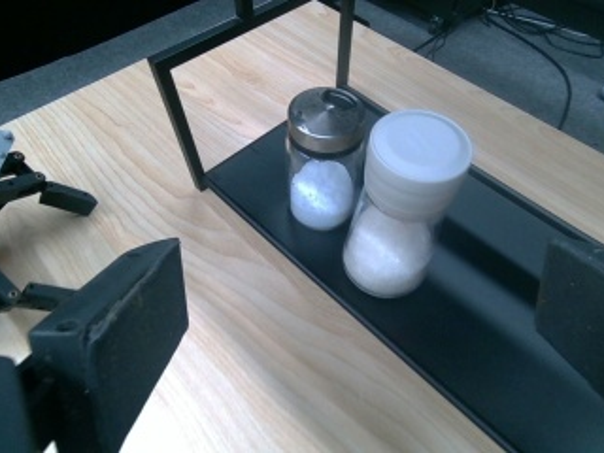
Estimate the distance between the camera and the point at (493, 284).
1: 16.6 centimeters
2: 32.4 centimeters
2: 32.4 centimeters
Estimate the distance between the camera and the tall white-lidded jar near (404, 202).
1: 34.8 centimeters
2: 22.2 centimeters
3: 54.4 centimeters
2: 22.2 centimeters
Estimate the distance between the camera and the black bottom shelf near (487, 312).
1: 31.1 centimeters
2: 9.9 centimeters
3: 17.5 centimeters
1: 31.1 centimeters
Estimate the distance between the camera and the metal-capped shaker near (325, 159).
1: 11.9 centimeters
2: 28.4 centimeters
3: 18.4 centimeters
2: 28.4 centimeters
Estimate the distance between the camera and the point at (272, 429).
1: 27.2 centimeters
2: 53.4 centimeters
1: 27.2 centimeters
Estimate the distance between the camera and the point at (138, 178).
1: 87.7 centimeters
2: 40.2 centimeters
2: 40.2 centimeters
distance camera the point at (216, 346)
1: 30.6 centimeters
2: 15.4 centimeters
1: 30.6 centimeters
